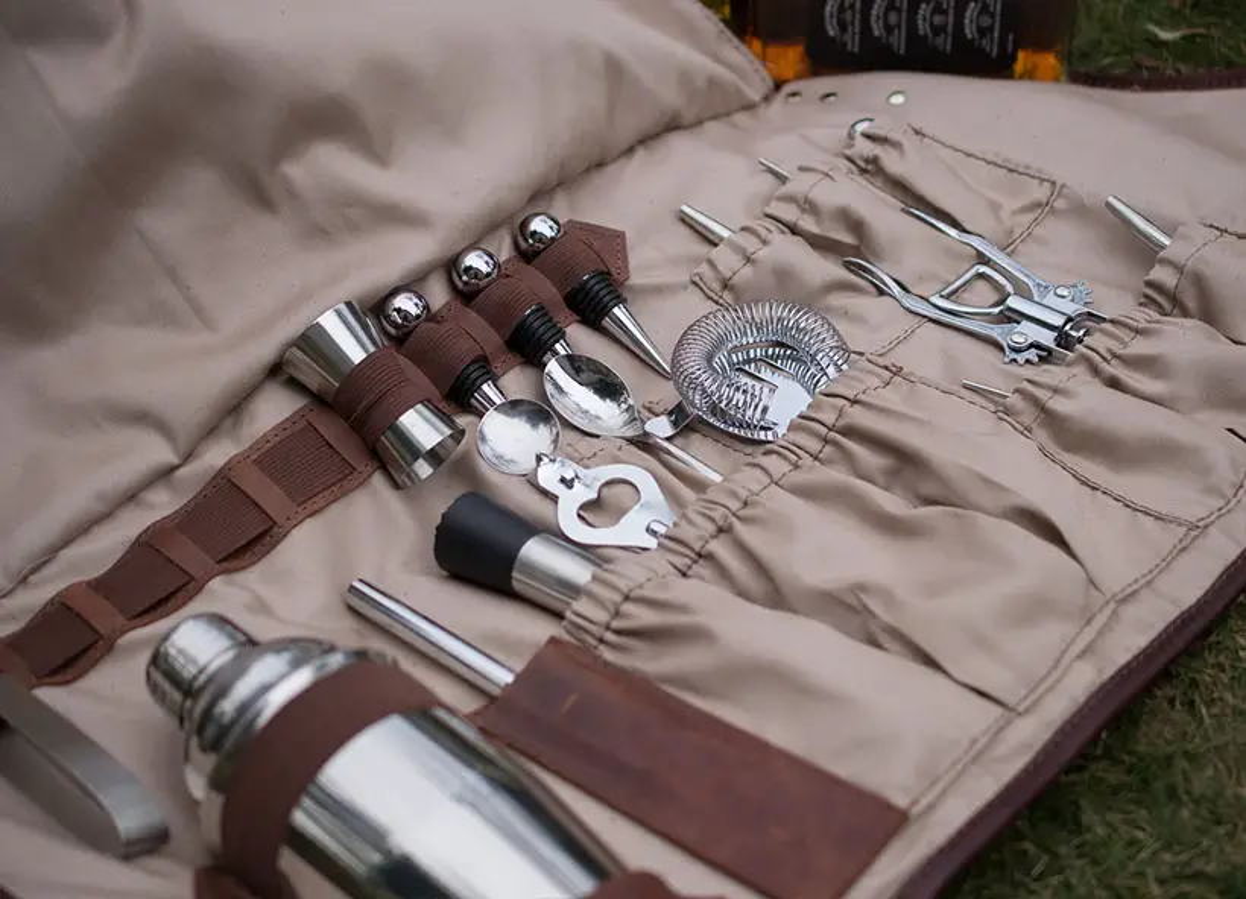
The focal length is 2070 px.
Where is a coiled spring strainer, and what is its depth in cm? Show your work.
Position in the image: (743, 357)
Endpoints: (676, 389), (842, 336)
Apparent size = sqrt((842 - 676)**2 + (389 - 336)**2) = 174 px
Real size ~ 7.0 cm
Distance = focal length * real size / apparent size = 2070 * 7.0 / 174 = 83.3 cm
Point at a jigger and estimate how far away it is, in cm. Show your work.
Position in the image: (333, 368)
Endpoints: (310, 325), (439, 466)
Apparent size = sqrt((439 - 310)**2 + (466 - 325)**2) = 191 px
Real size ~ 7.5 cm
Distance = focal length * real size / apparent size = 2070 * 7.5 / 191 = 81.3 cm
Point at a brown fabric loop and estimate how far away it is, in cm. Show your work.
Position in the image: (380, 394)
Endpoints: (347, 419), (417, 368)
Apparent size = sqrt((417 - 347)**2 + (419 - 368)**2) = 87 px
Real size ~ 3.4 cm
Distance = focal length * real size / apparent size = 2070 * 3.4 / 87 = 80.9 cm
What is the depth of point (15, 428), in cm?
79.6
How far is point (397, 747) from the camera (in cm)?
64.7
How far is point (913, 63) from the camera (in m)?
0.994
